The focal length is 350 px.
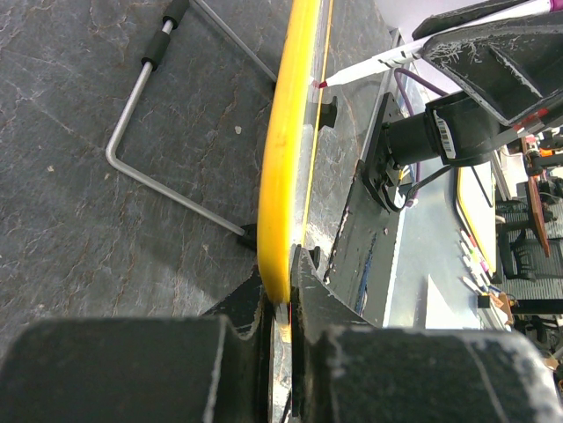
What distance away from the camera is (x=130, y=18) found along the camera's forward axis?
0.698ft

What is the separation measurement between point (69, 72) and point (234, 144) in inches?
4.51

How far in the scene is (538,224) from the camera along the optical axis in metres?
3.03

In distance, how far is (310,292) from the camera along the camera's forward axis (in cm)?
10.4

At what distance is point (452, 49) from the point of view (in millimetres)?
187

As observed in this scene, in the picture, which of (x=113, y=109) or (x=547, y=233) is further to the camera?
(x=547, y=233)

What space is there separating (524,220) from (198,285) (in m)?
4.14

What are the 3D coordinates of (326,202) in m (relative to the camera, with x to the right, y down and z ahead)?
(0.040, -0.010, 0.351)

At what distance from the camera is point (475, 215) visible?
802 millimetres

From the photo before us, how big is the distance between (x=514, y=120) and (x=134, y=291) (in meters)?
0.25

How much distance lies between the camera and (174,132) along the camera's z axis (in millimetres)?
224

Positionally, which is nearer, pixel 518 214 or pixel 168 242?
pixel 168 242

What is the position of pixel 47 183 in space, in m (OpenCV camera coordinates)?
(-0.114, -0.014, 0.163)

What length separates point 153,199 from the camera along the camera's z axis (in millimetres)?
204

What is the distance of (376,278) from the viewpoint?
0.40 metres

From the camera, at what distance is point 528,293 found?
136.26 inches

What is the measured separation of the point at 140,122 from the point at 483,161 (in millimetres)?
380

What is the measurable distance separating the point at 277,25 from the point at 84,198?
259 mm

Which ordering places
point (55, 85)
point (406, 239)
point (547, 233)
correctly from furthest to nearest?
point (547, 233) → point (406, 239) → point (55, 85)

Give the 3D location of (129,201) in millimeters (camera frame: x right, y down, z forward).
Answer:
(-88, -6, 192)

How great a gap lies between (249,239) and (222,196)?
0.04 meters

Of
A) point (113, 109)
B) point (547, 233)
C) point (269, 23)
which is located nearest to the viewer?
point (113, 109)

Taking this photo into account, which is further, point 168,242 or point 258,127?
point 258,127
